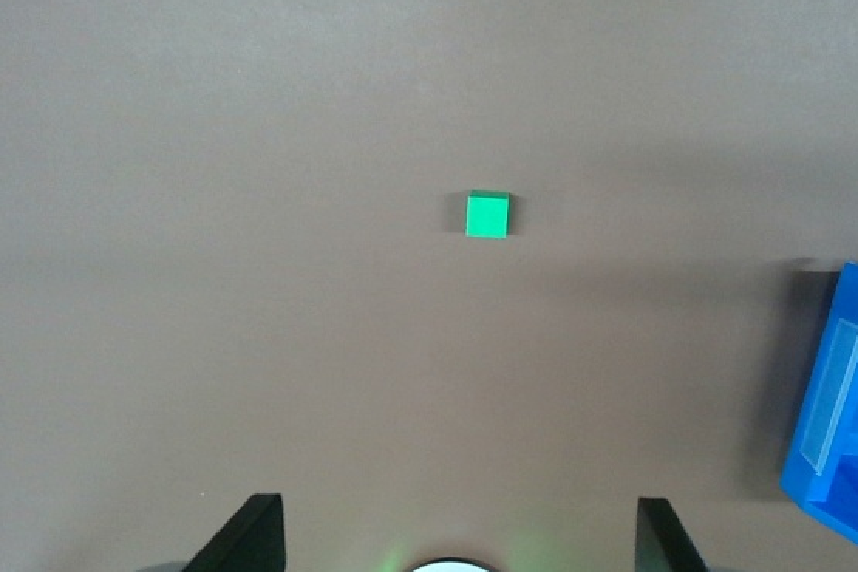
- range to the green cube from gripper tips: 38.0 cm
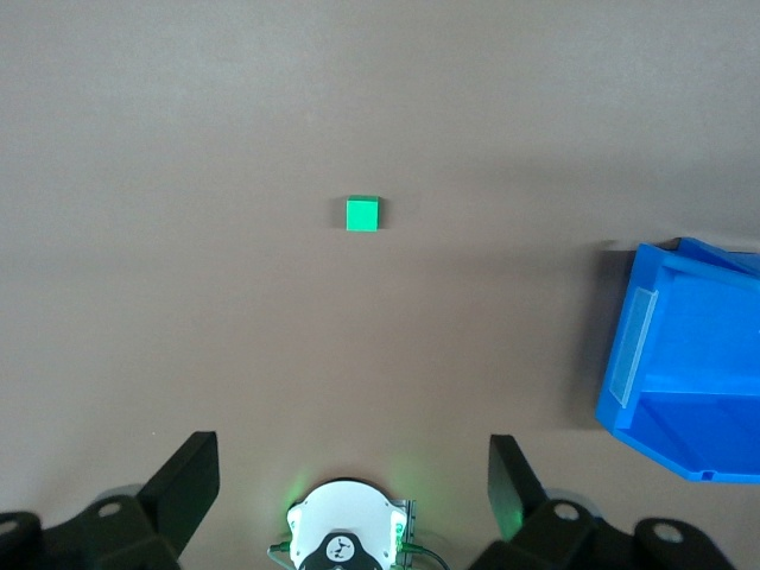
- range to the green cube from gripper tips: 38.1 cm
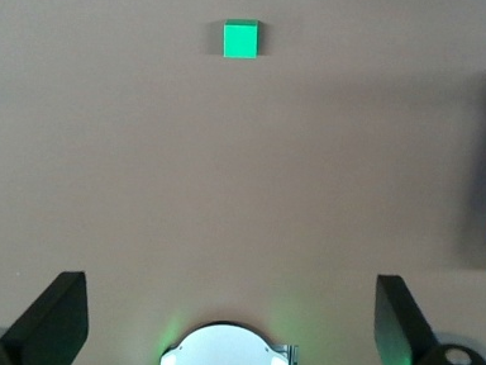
- range to the green cube from gripper tips: 37.9 cm
